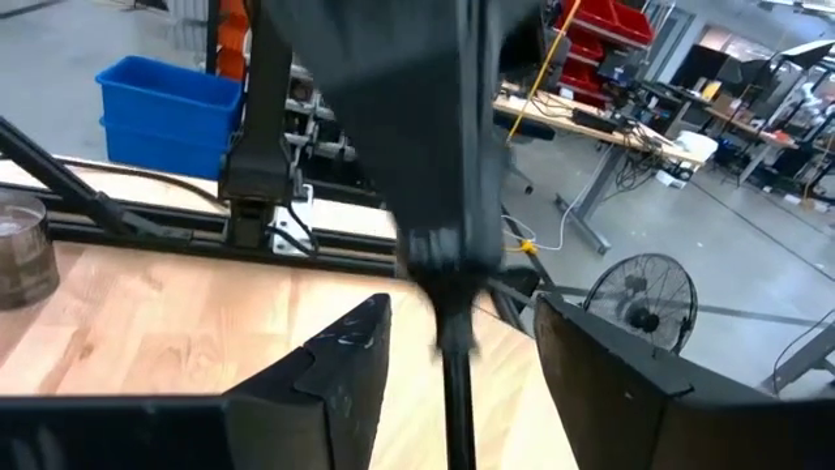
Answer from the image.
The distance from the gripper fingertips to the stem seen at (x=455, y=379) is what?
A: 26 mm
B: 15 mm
A: 26 mm
